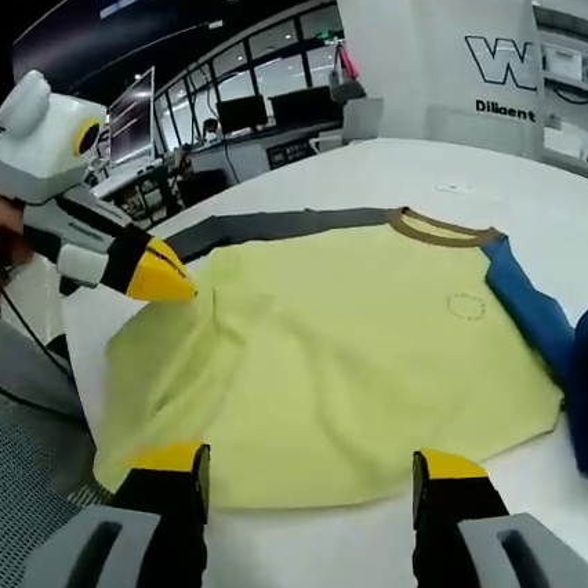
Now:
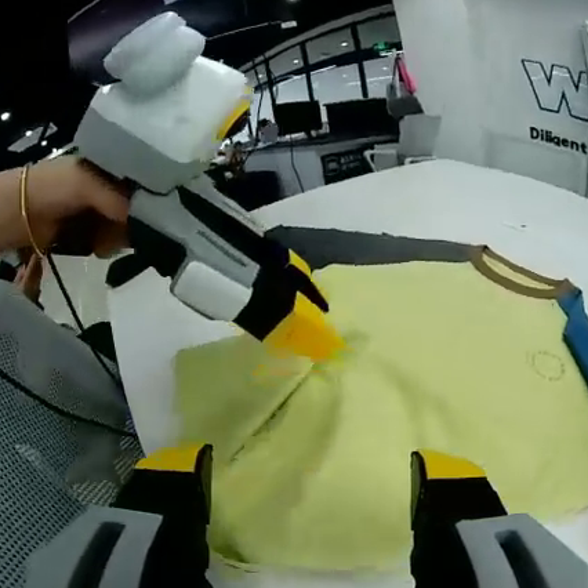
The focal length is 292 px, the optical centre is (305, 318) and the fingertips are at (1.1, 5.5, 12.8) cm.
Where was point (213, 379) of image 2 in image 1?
[138, 355]
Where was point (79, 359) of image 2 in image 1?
[33, 357]
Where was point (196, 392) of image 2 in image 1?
[124, 368]
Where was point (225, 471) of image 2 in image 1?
[145, 425]
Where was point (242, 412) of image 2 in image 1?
[159, 376]
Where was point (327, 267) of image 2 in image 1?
[244, 243]
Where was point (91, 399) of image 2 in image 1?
[47, 390]
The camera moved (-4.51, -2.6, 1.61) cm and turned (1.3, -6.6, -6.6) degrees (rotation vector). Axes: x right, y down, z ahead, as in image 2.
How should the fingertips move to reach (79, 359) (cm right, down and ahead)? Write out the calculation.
In image 1: (33, 357)
Lens distortion: too large to triangulate
Depth by eye ≈ 22.1 cm
Right of the camera ≈ -22.2 cm
Down from the camera ≈ 4.1 cm
Offset = (right, down, depth) − fingertips = (-22.2, 4.1, 22.1) − (1.1, 5.5, 12.8) = (-23.3, -1.4, 9.3) cm
Would closing now pinch that exact spot? no
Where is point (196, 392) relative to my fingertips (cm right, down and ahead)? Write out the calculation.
In image 1: (124, 368)
Lens distortion: large, but it mostly cancels out here
With the camera's turn undone = (124, 368) rotated by (-1.3, 6.6, 6.6) degrees = (163, 353)
Parallax in y = 353 − 392 = -39 px
Pixels from centre = 353 − 318 = 35 px
Depth = (focal length × move down − pixels from centre × move ahead) / parallax = (292 × (-2.6) − 35 × 1.61) / (-39) = (-759.2 − 56.35) / (-39) = -815.55 / (-39) = 20.9 cm
Right of the camera ≈ -8.4 cm
Down from the camera ≈ 5.8 cm
Offset = (right, down, depth) − fingertips = (-8.4, 5.8, 20.9) − (1.1, 5.5, 12.8) = (-9.5, 0.3, 8.1) cm
Would closing now pinch that exact spot? no
